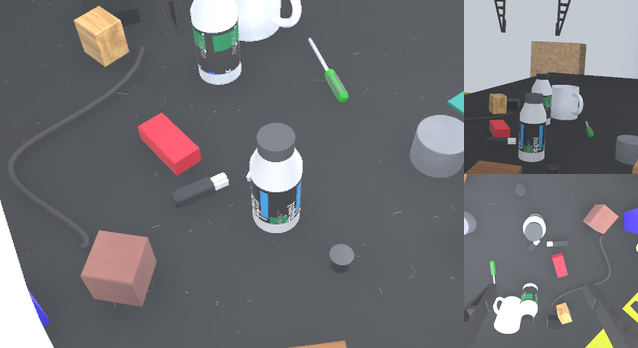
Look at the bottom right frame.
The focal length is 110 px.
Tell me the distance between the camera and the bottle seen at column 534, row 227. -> 17.7 cm
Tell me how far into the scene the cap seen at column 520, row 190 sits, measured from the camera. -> 22.9 cm
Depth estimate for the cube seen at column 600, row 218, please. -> 24.5 cm
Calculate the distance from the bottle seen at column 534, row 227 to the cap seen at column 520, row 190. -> 11.5 cm
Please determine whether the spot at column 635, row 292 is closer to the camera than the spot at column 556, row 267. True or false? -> False
